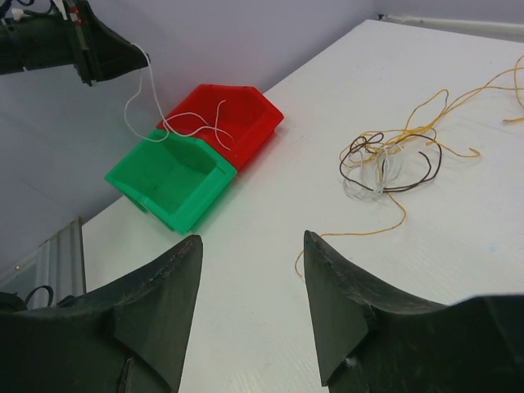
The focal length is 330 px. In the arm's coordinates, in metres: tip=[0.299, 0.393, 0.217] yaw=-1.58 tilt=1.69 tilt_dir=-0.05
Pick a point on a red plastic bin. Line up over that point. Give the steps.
Red plastic bin: pixel (248, 116)
Spot straight below the gripper: (346, 376)
Offset right in the picture ≈ -0.079 m
Offset up in the picture ≈ 0.407 m
Picture right, in the arm's axes = (cos(yaw), sin(yaw)) = (cos(-1.58), sin(-1.58)) = (-0.009, -1.000)
Picture up, in the arm's axes = (-sin(yaw), cos(yaw)) = (1.000, -0.009)
Move = offset right × picture right + offset up × picture up = -0.079 × (-0.009, -1.000) + 0.407 × (1.000, -0.009) = (0.408, 0.075) m
Goal = tip + move = (0.299, 0.393) + (0.408, 0.075) = (0.707, 0.468) m
Distance to move = √(0.408² + 0.075²) = 0.415 m
Lined up to begin with (within 0.02 m)? 0.415 ≥ 0.02, so no
